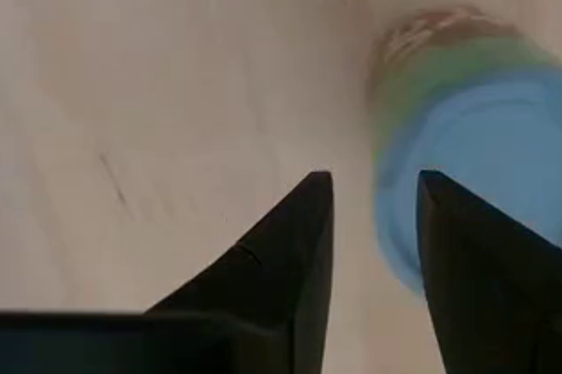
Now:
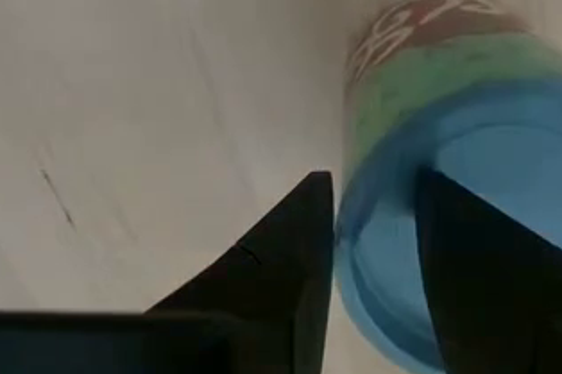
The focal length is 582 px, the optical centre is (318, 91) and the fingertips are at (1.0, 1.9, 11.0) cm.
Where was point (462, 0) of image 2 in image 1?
[471, 13]
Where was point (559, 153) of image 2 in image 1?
[543, 131]
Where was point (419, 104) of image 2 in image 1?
[435, 91]
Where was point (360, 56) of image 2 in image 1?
[383, 54]
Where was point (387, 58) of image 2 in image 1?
[407, 56]
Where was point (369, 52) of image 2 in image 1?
[392, 51]
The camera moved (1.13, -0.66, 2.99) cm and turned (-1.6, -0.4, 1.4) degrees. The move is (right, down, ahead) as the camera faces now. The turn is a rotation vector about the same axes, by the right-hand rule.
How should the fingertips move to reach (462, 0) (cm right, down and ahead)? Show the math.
Match in image 1: (471, 13)
Lens distortion: small
Without the rotation = (471, 13) rotated by (1.6, 0.4, -1.4) degrees = (474, -8)
Shift in x = 474 - 462 = 12 px
Pixels from centre = 474 - 318 = 156 px
Depth = (focal length · move right - pixels from centre · move ahead) / shift = (582 · 1.13 - 156 · 2.99) / 12 = (657.66 - 466.44) / 12 = 191.22 / 12 = 15.9 cm
Right of the camera = (x - centre x) · depth / focal length = (462 - 318) · 15.9 / 582 = 3.9 cm
Down from the camera = (y - centre y) · depth / focal length = (0 - 91) · 15.9 / 582 = -2.5 cm
Offset = (right, down, depth) - fingertips = (3.9, -2.5, 15.9) - (1.0, 1.9, 11.0) = (2.9, -4.4, 4.9) cm
If I closed now, would that point be between the fingertips? no
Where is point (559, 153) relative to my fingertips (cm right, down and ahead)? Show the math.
Match in image 1: (543, 131)
Lens distortion: small
Without the rotation = (543, 131) rotated by (1.6, 0.4, -1.4) degrees = (548, 109)
Shift in y = 109 - 153 = -44 px
Pixels from centre = 109 - 91 = 18 px
Depth = (focal length · move down - pixels from centre · move ahead) / shift = (582 · (-0.66) - 18 · 2.99) / (-44) = (-384.12 - 53.82) / (-44) = -437.94 / (-44) = 10.0 cm
Right of the camera = (x - centre x) · depth / focal length = (559 - 318) · 10.0 / 582 = 4.1 cm
Down from the camera = (y - centre y) · depth / focal length = (153 - 91) · 10.0 / 582 = 1.1 cm
Offset = (right, down, depth) - fingertips = (4.1, 1.1, 10.0) - (1.0, 1.9, 11.0) = (3.1, -0.8, -1.0) cm
If I closed now, would that point be between the fingertips? maybe
